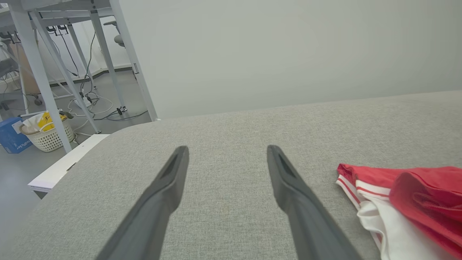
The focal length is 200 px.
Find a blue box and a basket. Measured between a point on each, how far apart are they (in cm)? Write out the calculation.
Blue box: at (8, 135), depth: about 124.4 cm
Basket: at (48, 135), depth: about 119.0 cm
Offset in the image plane: about 34.5 cm
Depth offset = 124.4 - 119.0 = 5.4 cm
Distance = sqrt(offset in the image plane^2 + depth offset^2) = sqrt(34.5^2 + 5.4^2) = 34.9 cm
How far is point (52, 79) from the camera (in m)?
2.480
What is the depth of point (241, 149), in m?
0.322
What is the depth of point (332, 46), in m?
0.564
